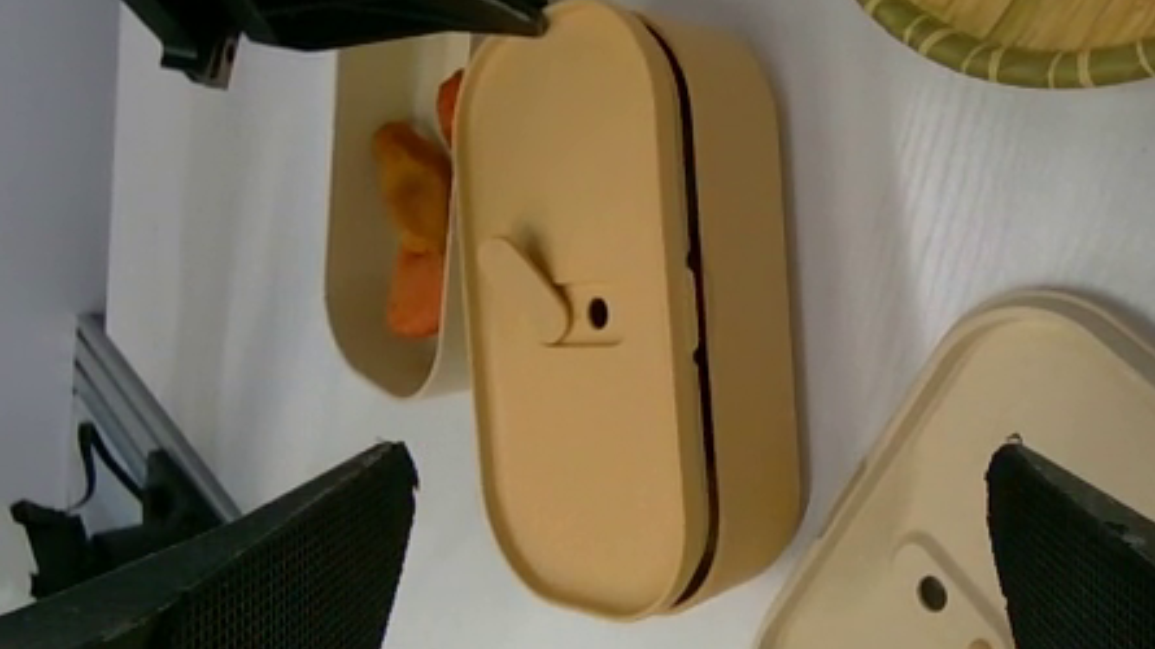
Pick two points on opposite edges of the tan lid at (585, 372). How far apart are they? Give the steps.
Real size ≈ 19.2 cm
Opposite edges: (558, 6), (604, 612)
Size in the image = sqrt((604 - 558)^2 + (612 - 6)^2) = 608 px
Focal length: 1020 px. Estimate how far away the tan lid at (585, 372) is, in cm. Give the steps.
Depth = focal length * real size / size in the image = 1020 * 19.2 / 608 = 32.2 cm
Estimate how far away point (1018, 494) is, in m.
0.14
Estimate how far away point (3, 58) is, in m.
0.75
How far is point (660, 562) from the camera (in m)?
0.31
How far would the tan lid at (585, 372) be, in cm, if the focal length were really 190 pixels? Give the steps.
Depth = focal length * real size / size in the image = 190 * 19.2 / 608 = 6.0 cm
